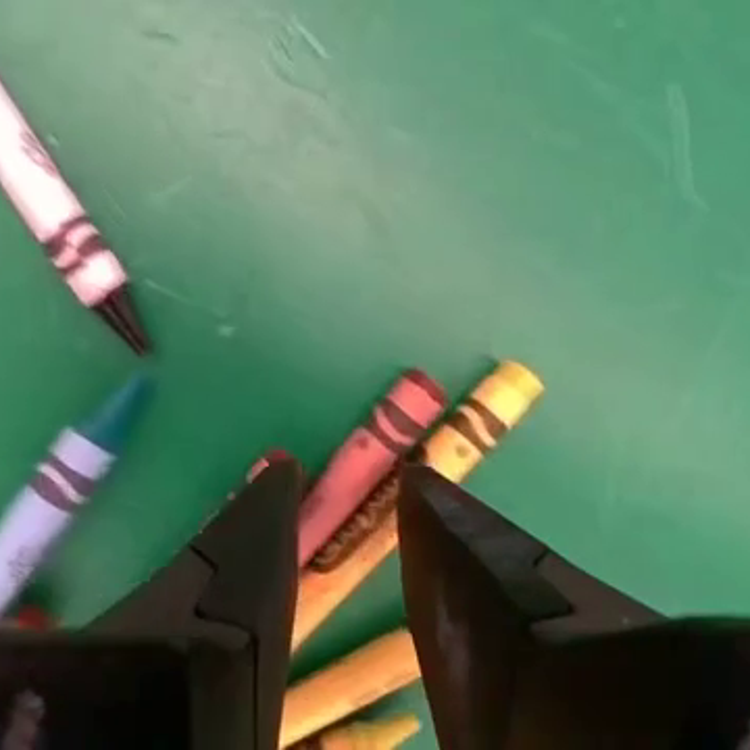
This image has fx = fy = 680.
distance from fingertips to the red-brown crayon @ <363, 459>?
Roughly 0.013 m.
